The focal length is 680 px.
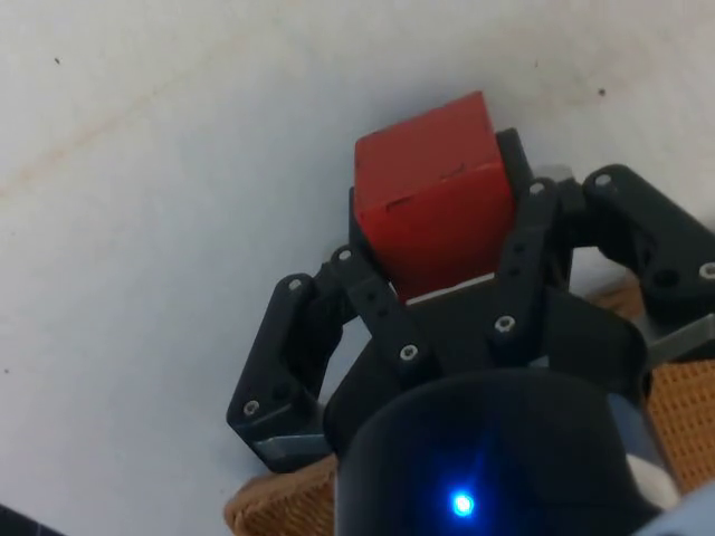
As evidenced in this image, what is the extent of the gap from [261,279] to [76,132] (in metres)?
0.117

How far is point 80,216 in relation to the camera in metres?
0.347

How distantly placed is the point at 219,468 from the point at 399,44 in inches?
13.93

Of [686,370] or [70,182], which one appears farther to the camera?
[686,370]

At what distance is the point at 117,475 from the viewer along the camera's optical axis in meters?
0.524

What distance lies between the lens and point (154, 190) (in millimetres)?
333

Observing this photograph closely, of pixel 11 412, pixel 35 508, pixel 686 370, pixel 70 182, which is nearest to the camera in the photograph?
pixel 70 182

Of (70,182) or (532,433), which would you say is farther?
(70,182)

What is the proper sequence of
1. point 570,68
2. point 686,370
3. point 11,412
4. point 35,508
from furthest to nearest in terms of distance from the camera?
point 35,508, point 11,412, point 686,370, point 570,68

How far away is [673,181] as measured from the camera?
0.313m

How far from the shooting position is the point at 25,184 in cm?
33.6

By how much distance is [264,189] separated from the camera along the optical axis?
32.9 cm

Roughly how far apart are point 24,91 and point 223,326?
0.163m

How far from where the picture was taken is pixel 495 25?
26.6cm

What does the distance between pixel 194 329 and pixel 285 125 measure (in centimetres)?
15.5

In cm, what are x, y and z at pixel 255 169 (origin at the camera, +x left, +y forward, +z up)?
(4.9, 32.1, 5.2)

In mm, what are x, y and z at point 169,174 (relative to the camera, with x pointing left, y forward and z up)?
(91, 326, 50)

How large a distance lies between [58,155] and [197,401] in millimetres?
194

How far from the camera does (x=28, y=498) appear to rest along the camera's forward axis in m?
0.558

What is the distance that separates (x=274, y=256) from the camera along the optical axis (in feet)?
1.179

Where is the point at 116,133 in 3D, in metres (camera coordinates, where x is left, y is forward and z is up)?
(0.111, 0.312, 0.067)

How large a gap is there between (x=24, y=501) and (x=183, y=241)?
0.343m

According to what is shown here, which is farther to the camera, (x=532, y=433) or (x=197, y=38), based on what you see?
(x=197, y=38)
